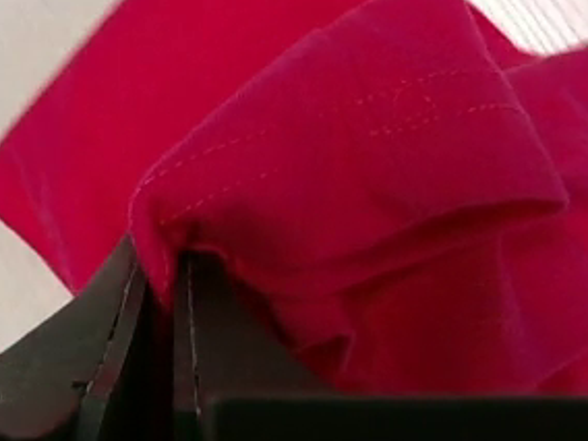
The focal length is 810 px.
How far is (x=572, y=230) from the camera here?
0.650 ft

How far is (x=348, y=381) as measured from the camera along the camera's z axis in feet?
0.483

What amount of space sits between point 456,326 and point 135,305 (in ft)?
0.237

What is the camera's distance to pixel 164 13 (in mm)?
269

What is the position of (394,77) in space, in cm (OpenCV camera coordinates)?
(1.6, -2.4, 13.5)

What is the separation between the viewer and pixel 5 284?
294 millimetres

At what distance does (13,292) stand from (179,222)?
18.9cm

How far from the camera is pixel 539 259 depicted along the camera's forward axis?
18.5cm

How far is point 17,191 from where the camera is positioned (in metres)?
0.288

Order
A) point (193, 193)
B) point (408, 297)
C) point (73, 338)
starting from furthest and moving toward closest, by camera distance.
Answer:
point (408, 297), point (193, 193), point (73, 338)

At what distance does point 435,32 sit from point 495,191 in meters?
0.029

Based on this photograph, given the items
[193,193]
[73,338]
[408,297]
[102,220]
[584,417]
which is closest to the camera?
[584,417]

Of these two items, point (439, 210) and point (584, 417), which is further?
point (439, 210)

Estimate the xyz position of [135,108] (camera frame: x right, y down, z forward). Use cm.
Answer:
(-5.3, -3.7, 26.6)

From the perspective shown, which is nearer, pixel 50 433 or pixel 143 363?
pixel 50 433

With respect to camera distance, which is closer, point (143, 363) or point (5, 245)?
point (143, 363)

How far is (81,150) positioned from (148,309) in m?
0.177

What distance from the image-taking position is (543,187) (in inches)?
5.65

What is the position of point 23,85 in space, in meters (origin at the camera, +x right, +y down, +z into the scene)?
(-0.101, -0.050, 0.291)

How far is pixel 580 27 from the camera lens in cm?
25.5

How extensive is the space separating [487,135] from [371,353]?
1.73 inches

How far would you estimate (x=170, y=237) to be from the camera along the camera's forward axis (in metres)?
0.128

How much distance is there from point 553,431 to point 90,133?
0.251 m
